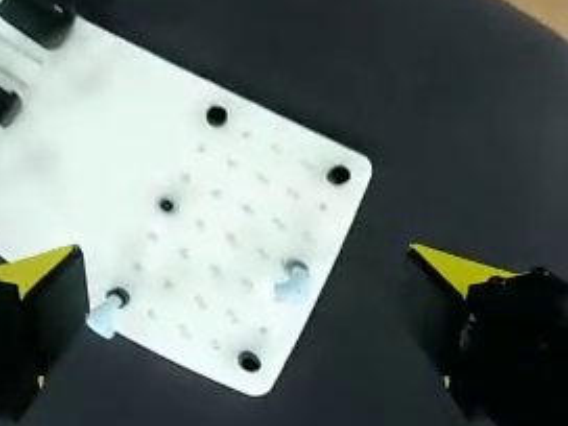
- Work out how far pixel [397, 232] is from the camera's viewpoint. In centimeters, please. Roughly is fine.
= 27
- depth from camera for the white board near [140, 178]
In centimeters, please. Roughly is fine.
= 25
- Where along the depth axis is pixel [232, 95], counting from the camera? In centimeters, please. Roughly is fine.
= 26
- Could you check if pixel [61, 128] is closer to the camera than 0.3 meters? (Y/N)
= Y
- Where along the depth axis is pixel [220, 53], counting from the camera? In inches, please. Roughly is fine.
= 11
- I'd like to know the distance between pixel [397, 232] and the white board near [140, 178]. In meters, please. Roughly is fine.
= 0.16
